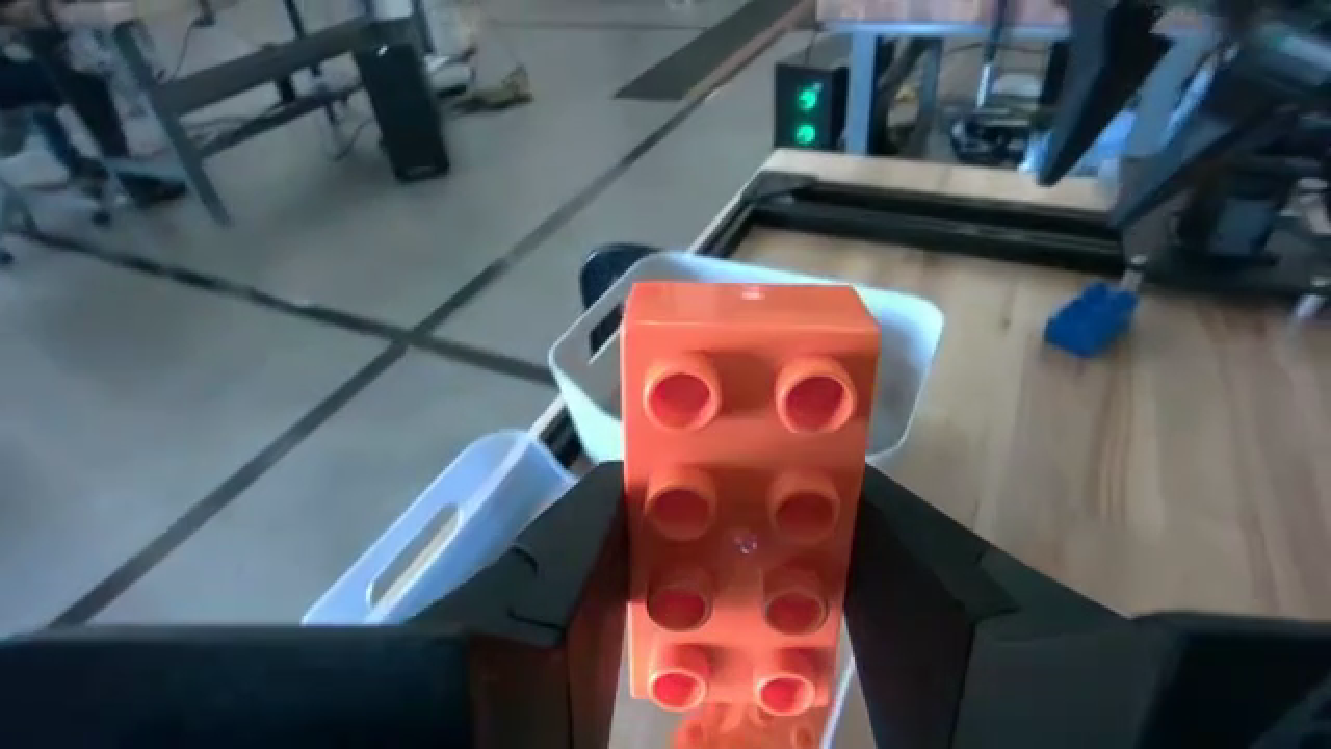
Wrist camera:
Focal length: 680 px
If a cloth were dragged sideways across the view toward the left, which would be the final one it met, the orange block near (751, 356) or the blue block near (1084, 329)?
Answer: the orange block
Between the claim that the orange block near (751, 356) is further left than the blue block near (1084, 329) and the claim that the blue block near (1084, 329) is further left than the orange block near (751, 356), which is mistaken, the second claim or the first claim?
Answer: the second claim
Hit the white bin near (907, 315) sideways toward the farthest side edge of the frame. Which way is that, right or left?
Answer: left
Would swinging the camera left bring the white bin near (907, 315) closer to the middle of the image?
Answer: no
